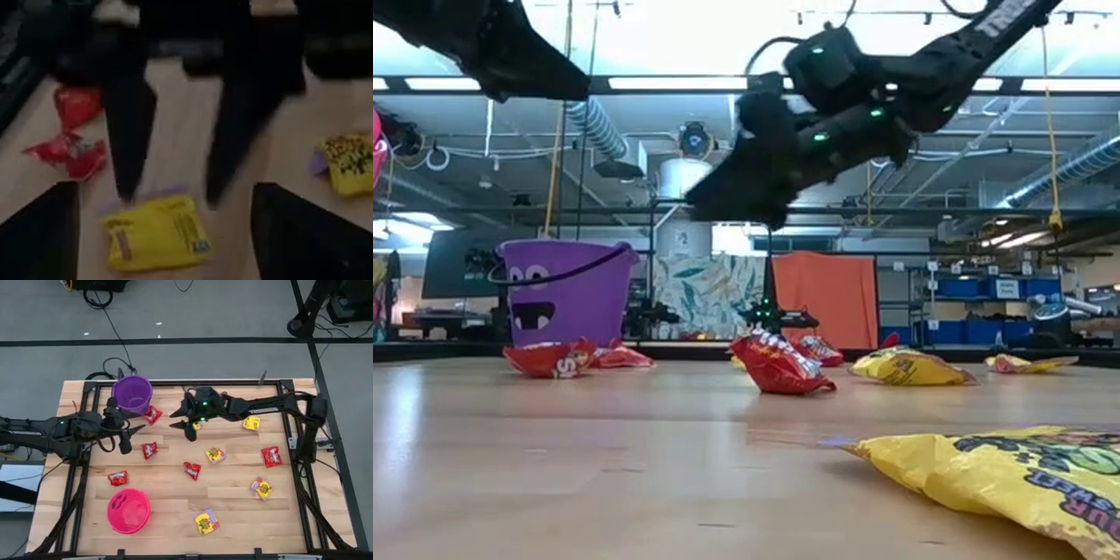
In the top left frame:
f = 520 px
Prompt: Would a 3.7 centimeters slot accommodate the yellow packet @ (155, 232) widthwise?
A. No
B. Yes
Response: A. No

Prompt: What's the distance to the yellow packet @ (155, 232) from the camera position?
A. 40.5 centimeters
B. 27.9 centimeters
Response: A. 40.5 centimeters

